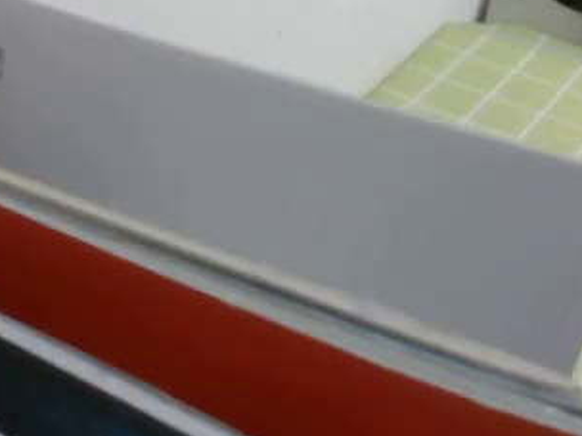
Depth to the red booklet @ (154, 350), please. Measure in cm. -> 19.0
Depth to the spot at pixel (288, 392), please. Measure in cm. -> 18.4
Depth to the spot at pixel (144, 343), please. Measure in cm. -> 19.1
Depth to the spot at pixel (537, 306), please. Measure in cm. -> 28.0
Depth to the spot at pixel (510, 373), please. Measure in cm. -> 18.0
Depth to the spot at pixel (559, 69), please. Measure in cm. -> 89.9
